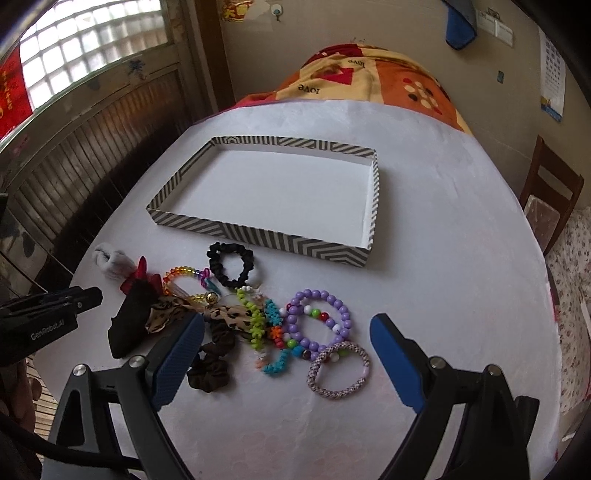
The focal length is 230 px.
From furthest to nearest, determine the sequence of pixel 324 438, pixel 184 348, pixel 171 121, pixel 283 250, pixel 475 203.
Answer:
pixel 171 121 → pixel 475 203 → pixel 283 250 → pixel 324 438 → pixel 184 348

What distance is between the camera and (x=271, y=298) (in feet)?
0.802

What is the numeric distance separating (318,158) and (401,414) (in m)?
0.409

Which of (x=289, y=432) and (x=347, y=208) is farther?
(x=347, y=208)

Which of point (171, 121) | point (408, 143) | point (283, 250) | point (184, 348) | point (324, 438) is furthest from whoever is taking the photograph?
point (171, 121)

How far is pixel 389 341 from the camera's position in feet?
0.283

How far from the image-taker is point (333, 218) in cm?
30.4

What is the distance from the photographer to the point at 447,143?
365mm

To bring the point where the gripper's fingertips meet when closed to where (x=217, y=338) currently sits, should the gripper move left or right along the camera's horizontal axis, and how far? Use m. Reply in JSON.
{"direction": "left", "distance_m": 0.069}

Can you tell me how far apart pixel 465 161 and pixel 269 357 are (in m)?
0.535

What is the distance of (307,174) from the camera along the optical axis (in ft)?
1.204

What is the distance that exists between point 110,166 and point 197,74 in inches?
18.33

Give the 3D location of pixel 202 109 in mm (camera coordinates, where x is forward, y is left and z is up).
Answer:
(686, 309, 535)

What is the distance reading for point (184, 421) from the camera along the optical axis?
166 millimetres

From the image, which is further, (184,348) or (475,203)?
(475,203)

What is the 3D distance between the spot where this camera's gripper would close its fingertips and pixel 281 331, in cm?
8.8

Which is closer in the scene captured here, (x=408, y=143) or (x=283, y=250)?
(x=283, y=250)

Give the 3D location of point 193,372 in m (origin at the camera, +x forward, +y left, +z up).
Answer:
(0.185, 0.090, -0.117)

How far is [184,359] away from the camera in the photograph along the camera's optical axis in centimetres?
8.5

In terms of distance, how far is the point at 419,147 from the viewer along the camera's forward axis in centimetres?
37.3

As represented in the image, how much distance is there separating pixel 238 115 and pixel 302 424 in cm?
58.9

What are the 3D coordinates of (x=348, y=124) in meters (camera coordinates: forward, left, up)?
(0.402, -0.131, 0.264)

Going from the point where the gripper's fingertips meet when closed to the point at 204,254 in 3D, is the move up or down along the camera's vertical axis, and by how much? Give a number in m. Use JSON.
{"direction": "up", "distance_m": 0.033}

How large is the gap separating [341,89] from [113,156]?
0.594 m

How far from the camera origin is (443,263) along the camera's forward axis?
0.249m

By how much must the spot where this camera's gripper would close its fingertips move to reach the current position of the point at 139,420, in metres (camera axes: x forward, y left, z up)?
(-0.089, 0.043, -0.012)

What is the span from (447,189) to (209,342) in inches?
17.87
